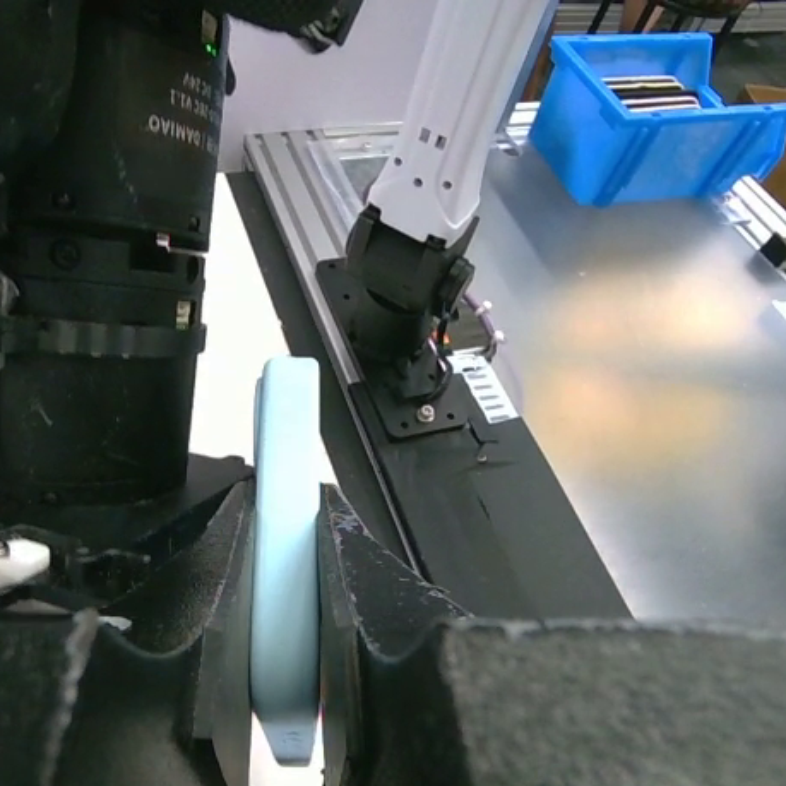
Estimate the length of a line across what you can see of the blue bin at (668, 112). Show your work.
True size ≈ 18.3 cm
Opposite edges: (660, 35), (662, 199)
Size in the image = √((662 - 660)² + (199 - 35)²) = 164 px
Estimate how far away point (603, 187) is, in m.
0.707
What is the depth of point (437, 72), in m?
0.374
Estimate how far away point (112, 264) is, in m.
0.130
